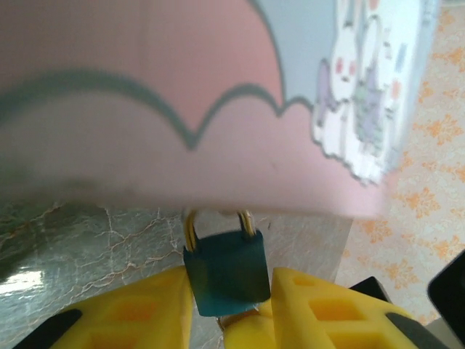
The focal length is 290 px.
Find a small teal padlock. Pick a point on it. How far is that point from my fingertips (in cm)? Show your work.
Where the fingertips would meet: at (232, 281), depth ≈ 9.4 cm
Small teal padlock: at (227, 273), depth ≈ 8.5 cm
Forward = object depth - fingertip depth = 8.5 - 9.4 = -0.9 cm
Right of the fingertips ≈ -0.2 cm
Down from the fingertips ≈ -0.6 cm
Distance = √(forward² + right² + down²) = √((-0.9)² + (-0.2)² + (-0.6)²) = 1.1 cm
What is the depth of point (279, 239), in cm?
25.2
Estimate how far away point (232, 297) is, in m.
0.089
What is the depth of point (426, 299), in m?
0.513
